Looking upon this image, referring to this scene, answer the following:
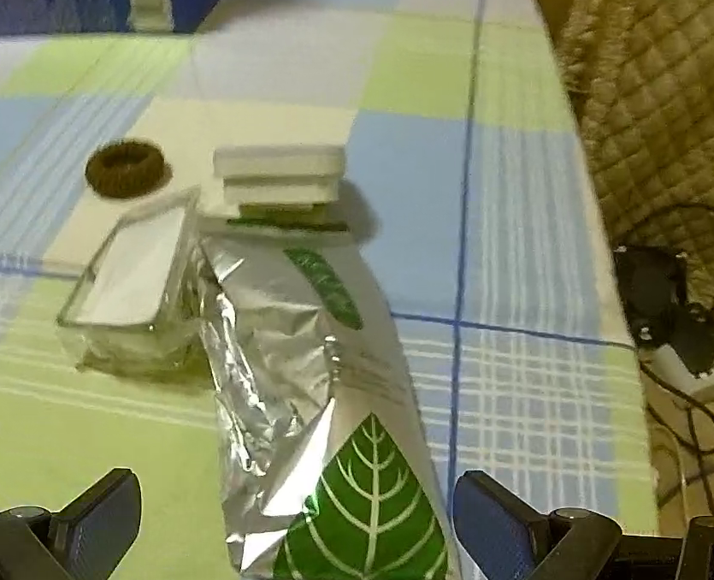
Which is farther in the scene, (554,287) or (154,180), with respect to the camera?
(154,180)

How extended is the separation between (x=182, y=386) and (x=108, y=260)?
0.069 meters

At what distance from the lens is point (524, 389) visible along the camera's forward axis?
280mm

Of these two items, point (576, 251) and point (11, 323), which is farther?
point (576, 251)

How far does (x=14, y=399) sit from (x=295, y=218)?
166mm

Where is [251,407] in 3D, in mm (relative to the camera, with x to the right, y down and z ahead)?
(-40, 45, 242)

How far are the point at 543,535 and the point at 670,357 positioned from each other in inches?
26.41

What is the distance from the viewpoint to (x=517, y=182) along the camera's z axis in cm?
37.9

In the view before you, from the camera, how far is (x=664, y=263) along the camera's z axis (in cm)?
71.4

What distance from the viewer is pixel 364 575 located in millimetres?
198

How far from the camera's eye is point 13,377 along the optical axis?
0.270 metres

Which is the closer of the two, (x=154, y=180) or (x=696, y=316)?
(x=154, y=180)

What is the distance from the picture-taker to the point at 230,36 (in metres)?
0.495

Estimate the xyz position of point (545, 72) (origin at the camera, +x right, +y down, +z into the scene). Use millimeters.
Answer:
(152, -174, 476)

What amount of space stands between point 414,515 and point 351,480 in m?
0.028

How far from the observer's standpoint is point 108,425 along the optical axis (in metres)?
0.256

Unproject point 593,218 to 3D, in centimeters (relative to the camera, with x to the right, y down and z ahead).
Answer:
(14.1, -4.3, 36.1)

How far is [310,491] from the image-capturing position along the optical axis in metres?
0.203

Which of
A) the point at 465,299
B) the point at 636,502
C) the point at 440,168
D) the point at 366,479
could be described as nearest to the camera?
the point at 366,479

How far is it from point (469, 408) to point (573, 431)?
0.048 meters

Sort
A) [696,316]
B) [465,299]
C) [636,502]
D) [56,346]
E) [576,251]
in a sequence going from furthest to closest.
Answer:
[696,316], [576,251], [465,299], [56,346], [636,502]

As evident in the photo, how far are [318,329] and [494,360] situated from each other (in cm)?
9.4

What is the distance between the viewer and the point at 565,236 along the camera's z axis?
0.349m
